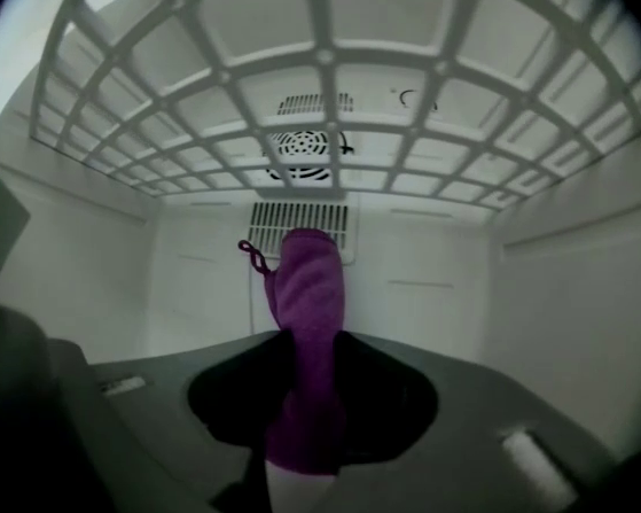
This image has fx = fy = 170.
[request] From the camera, how far is the purple cloth? Roughly is fine.
[reply] 10 cm
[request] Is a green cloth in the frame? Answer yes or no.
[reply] no
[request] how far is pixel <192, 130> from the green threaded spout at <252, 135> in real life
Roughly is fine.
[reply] green threaded spout not visible
[request] Find the distance between pixel <438, 278> and the camera. Roughly is fine.
[reply] 13 cm
